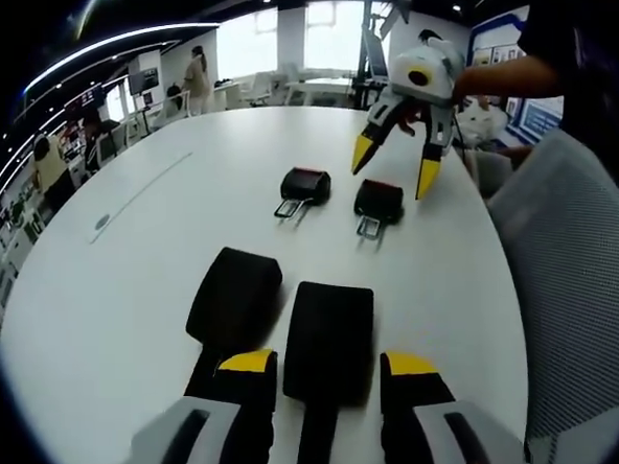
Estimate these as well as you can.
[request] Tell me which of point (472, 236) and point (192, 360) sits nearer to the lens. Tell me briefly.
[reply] I'd say point (192, 360).
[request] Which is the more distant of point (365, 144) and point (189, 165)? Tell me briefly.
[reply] That's point (189, 165).
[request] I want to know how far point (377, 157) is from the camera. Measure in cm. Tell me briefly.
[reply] Looks like 35.4 centimeters.
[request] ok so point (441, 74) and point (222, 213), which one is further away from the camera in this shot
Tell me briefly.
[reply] The more distant is point (222, 213).
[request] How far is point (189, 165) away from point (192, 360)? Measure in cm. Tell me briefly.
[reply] Estimated: 36.3 centimeters.
